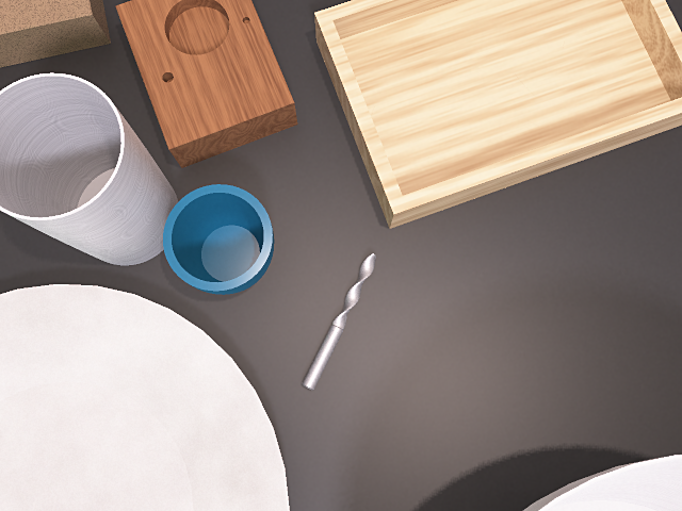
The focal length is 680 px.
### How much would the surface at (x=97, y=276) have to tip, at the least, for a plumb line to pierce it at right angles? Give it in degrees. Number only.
0

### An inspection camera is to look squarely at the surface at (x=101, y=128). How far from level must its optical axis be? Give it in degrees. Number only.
1

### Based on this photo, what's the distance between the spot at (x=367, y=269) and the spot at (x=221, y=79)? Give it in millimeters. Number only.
143

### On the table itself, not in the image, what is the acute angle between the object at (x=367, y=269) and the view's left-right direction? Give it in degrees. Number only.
64

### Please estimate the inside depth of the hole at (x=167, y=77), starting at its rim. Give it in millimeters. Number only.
9

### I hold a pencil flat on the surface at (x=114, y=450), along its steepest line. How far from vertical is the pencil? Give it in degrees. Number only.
90

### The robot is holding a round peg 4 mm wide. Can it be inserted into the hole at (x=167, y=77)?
yes

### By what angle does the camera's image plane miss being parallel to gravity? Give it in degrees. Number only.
78

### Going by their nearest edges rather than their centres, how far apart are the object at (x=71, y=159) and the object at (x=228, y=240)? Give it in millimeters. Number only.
7

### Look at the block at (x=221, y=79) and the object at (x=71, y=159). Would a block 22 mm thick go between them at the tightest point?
no

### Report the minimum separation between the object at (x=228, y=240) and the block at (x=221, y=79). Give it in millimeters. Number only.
35

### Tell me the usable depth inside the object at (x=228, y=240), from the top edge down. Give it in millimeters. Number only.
44

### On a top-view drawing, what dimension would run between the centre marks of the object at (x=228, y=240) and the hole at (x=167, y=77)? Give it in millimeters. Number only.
107

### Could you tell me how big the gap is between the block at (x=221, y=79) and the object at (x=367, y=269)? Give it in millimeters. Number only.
97

